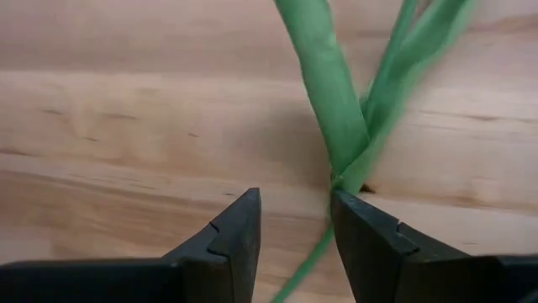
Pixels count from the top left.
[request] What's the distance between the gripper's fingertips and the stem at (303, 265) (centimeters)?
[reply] About 3.8cm straight-line.
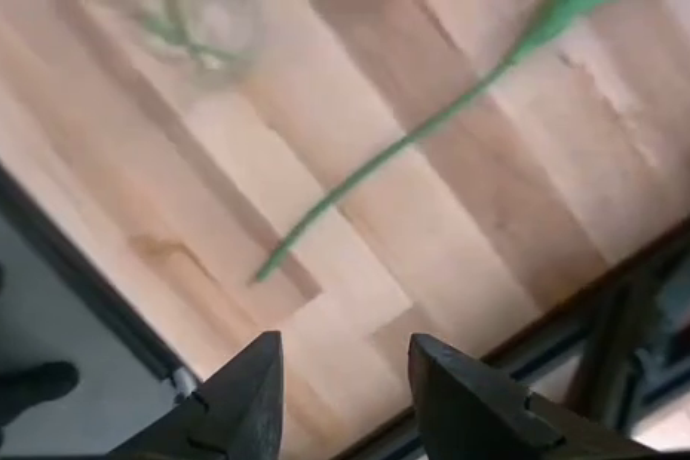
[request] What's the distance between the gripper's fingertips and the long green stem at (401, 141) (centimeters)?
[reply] About 16.9cm straight-line.
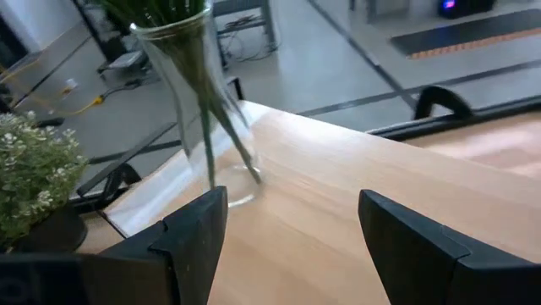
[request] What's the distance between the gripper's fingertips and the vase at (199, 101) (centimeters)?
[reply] About 9.8cm straight-line.
